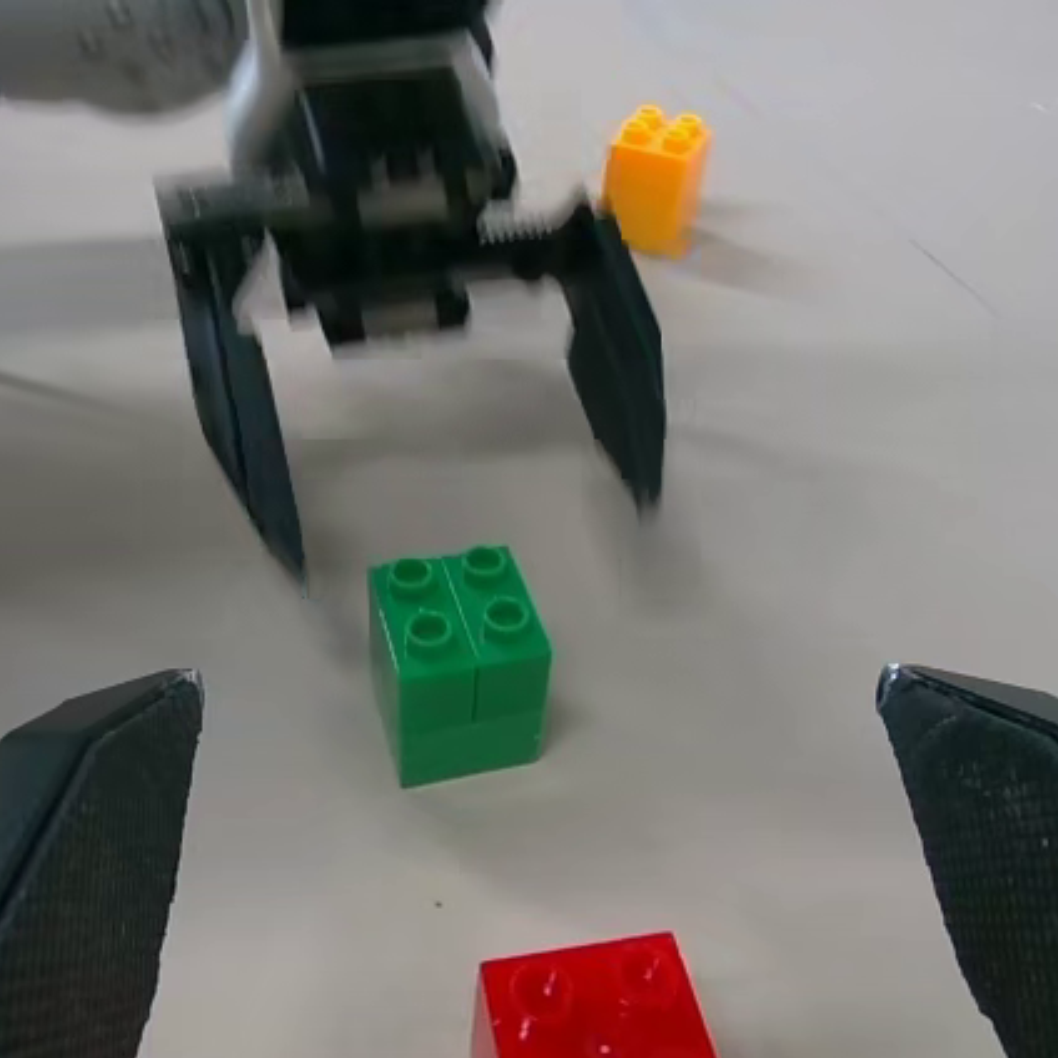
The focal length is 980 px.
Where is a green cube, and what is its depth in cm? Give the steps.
Pixel: (457, 637)
Edges: (441, 559), (482, 770)
Apparent size = sqrt((482 - 441)^2 + (770 - 559)^2) = 215 px
Physical size: about 4.6 cm
Depth = focal length * physical size / apparent size = 980 * 4.6 / 215 = 21.0 cm
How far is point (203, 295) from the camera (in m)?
0.23
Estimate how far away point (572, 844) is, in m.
0.20
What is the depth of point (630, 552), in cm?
25.4
